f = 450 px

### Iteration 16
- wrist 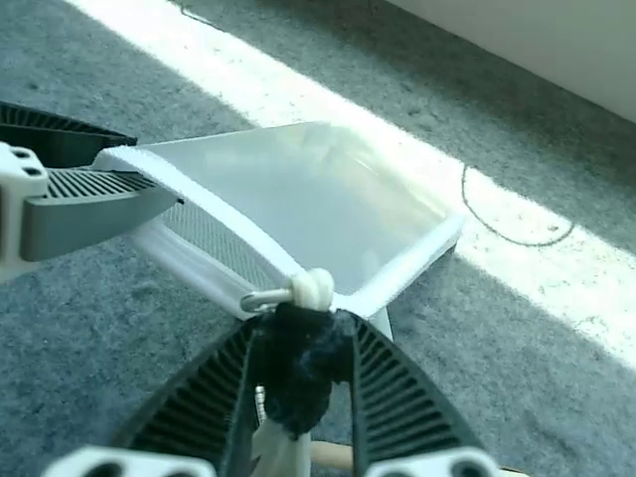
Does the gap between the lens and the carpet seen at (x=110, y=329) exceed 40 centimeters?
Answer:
no

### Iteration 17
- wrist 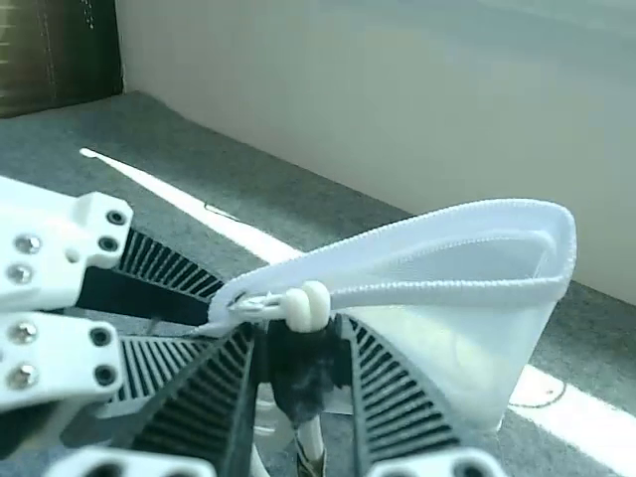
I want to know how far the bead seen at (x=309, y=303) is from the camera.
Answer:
11.4 centimeters
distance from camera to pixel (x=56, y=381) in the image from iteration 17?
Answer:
10.3 centimeters
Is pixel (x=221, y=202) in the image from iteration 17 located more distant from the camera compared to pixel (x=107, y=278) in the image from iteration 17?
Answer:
yes
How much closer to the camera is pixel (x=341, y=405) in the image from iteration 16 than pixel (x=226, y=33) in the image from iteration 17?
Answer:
34.5 centimeters
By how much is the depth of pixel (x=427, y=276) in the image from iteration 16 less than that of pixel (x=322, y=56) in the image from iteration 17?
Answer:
22.8 centimeters
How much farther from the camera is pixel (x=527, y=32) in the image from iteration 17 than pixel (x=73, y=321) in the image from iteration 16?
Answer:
15.1 centimeters
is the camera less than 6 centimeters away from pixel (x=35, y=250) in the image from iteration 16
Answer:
no
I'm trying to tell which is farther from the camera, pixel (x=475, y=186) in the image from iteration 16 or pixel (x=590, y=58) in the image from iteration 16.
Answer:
pixel (x=590, y=58) in the image from iteration 16
